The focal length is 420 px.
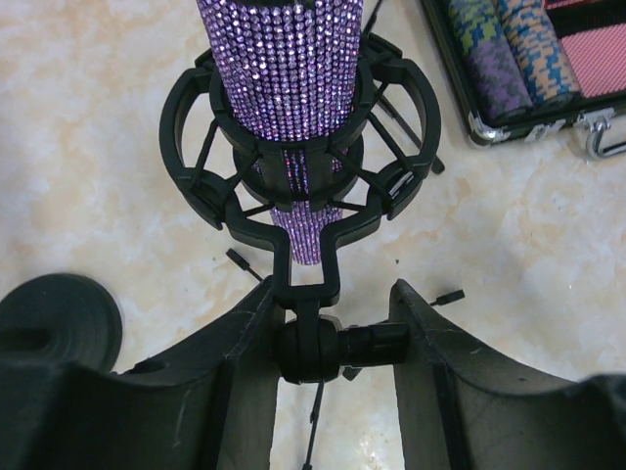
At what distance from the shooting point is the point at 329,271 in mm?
121

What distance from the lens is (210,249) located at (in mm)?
373

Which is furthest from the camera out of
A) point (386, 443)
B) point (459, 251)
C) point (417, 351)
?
point (459, 251)

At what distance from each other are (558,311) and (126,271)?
368 millimetres

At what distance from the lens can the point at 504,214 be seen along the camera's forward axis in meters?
0.36

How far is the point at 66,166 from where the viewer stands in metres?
0.40

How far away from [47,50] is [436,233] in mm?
423

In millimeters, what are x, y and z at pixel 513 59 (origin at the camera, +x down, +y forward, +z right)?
(-150, 349, 170)

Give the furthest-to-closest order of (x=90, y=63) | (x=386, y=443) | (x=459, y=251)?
(x=90, y=63) → (x=459, y=251) → (x=386, y=443)

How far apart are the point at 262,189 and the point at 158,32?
364 millimetres

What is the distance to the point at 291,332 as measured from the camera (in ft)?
0.35

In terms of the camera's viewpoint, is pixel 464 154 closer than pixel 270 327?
No

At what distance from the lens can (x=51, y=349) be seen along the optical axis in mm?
343

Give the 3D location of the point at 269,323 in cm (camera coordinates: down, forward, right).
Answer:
(2.1, 10.1, -1.0)

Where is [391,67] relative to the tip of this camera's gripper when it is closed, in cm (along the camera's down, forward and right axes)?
(-8.0, 0.3, 2.1)

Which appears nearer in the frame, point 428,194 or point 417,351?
point 417,351

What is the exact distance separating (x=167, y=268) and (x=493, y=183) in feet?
0.97

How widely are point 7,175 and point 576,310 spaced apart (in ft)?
1.71

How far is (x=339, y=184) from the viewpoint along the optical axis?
5.93 inches

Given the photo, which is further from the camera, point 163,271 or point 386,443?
point 163,271

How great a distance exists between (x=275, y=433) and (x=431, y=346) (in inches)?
1.43

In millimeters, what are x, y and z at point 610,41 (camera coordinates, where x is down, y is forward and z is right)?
(-177, 369, 273)

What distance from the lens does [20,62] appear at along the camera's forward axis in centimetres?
43.3

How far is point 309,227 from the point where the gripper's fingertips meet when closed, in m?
0.03

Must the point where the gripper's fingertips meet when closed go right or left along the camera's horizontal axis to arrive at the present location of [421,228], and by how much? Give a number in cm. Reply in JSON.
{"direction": "right", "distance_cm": 8.7}

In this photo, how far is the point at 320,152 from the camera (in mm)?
131

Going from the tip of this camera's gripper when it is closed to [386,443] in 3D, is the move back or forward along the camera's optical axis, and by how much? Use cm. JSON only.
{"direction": "forward", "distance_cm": 17.6}
